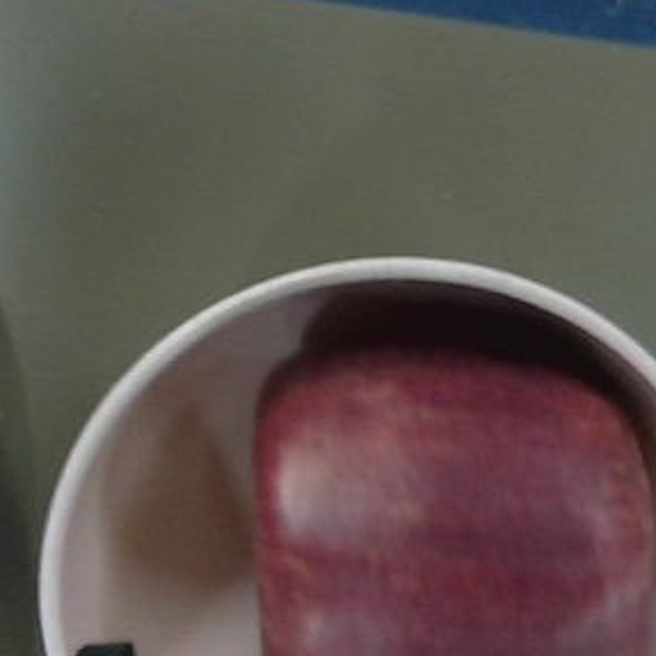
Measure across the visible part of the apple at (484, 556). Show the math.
Actual size ≈ 7.5 cm
Endpoints: (257, 556), (652, 556)
Size in pixels = 652 − 257 = 395 px
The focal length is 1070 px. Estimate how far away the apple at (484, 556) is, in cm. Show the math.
Depth = focal length × actual size ÷ size in pixels = 1070 × 7.5 ÷ 395 = 20.3 cm
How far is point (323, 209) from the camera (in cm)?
23.3
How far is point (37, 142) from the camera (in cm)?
22.4
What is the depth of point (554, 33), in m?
0.224
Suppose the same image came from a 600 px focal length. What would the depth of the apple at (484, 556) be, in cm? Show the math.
Depth = focal length × actual size ÷ size in pixels = 600 × 7.5 ÷ 395 = 11.4 cm
